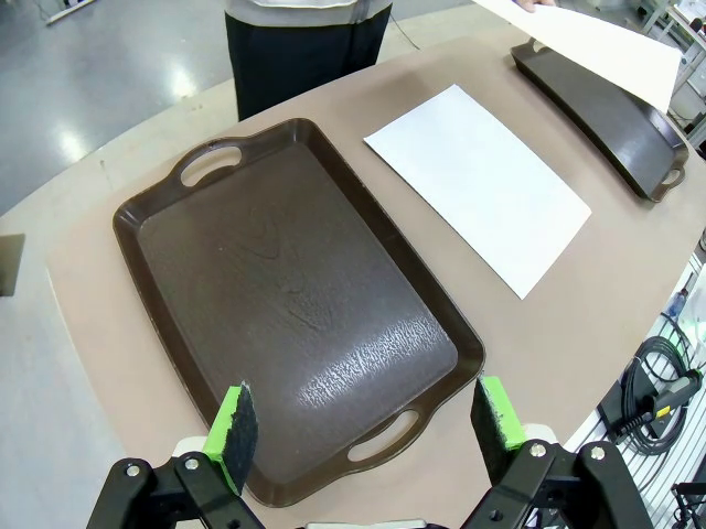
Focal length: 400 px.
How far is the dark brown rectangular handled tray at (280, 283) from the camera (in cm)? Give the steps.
Actual size ≈ 28.7 cm
Edges: (182, 376), (398, 233)
Size in pixels = √((398 − 182)² + (376 − 233)²) = 259 px
Depth = focal length × actual size / size in pixels = 400 × 28.7 / 259 = 44.3 cm
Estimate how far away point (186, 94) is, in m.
1.707
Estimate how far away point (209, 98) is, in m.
1.709
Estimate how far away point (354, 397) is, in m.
0.407
